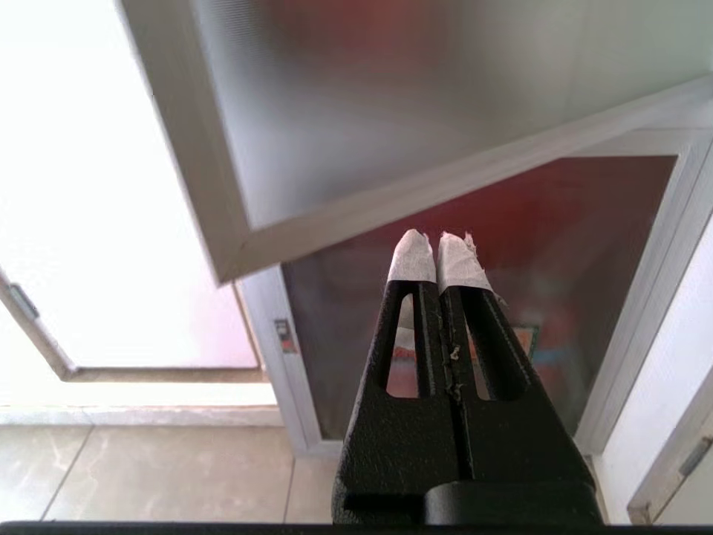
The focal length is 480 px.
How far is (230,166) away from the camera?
307 millimetres

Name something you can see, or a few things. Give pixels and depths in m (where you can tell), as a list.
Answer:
- tiled floor (101,467)
- door (435,111): 0.353 m

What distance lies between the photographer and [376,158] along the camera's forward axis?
1.188ft

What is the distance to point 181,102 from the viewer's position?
0.263 metres

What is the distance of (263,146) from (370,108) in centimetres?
7.7

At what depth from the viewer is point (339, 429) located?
1.042 metres

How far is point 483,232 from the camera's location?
68.5cm

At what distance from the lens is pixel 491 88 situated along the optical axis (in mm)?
365

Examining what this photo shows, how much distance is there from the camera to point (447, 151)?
0.391m

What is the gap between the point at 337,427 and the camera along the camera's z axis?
103.8 cm

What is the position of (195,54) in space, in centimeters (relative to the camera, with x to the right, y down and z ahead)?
(-8.3, -11.0, 25.5)

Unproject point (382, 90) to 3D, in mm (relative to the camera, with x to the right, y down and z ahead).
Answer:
(17, -120, 324)
